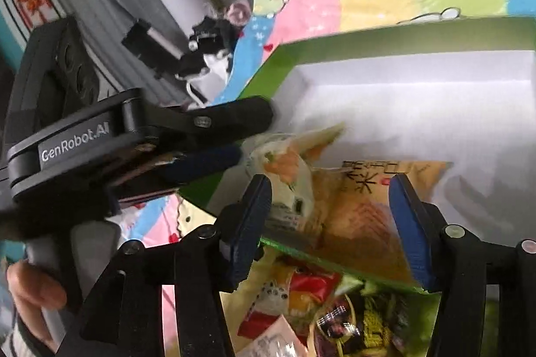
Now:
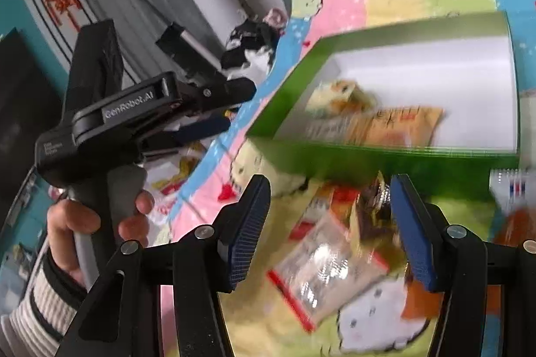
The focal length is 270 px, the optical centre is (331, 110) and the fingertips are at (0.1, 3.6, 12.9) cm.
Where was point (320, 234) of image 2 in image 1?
[273, 344]
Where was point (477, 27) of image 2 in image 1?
[492, 35]
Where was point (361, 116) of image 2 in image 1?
[330, 171]
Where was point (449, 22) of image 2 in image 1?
[455, 26]
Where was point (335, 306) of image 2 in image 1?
out of view
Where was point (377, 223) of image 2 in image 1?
out of view
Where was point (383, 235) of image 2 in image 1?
out of view
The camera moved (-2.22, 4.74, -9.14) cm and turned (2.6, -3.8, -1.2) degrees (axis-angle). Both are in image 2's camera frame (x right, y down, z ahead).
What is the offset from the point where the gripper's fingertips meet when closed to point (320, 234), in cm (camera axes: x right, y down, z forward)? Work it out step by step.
Match in image 1: (273, 344)
Lens distortion: too large to triangulate
Depth by eye: about 20.3 cm
Right of the camera: about -0.8 cm
Down from the camera: about 10.1 cm
From the fingertips = (right, down, depth) - fingertips = (-0.8, 10.1, 20.3) - (0.1, 3.6, 12.9) = (-0.9, 6.5, 7.4) cm
Is that point where the fingertips would close? no
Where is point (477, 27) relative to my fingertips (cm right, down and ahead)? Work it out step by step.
Match in image 1: (492, 35)
Lens distortion: significant, but it mostly cancels in the depth
Without the rotation = (492, 35) rotated by (-2.6, 3.8, 1.2) degrees = (517, 49)
Disparity in x = 517 - 477 = 40 px
Pixels from centre = 517 - 331 = 186 px
Depth = (focal length * move right - pixels from centre * move ahead) / disparity = (270 * (-2.22) - 186 * (-9.14)) / 40 = (-599.4 - (-1700.04)) / 40 = 1100.64 / 40 = 27.5 cm
Right of the camera: about 17.3 cm
Down from the camera: about -9.8 cm
From the fingertips = (right, down, depth) - fingertips = (17.3, -9.8, 27.5) - (0.1, 3.6, 12.9) = (17.2, -13.4, 14.6) cm
Is that point where the fingertips would close? no
